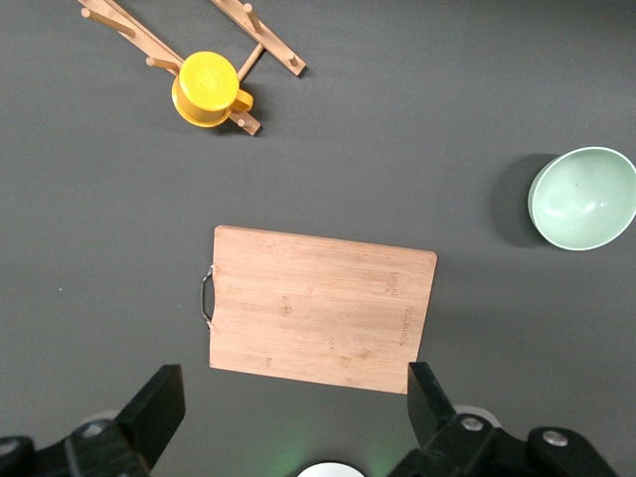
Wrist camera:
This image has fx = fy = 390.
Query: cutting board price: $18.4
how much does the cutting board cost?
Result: $18.4
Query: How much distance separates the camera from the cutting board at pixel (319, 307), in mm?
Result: 596
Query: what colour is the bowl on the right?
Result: pale mint green
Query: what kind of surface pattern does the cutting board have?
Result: it has a light wood grain with some small darker flecks.
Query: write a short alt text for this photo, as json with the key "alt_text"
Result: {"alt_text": "overhead view of a cutting board, a mug on a wooden rack and a bowl on a grey surface, with black gripper fingers at the bottom"}
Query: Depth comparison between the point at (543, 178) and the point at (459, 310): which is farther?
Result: point at (459, 310)
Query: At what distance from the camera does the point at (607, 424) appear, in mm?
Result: 625
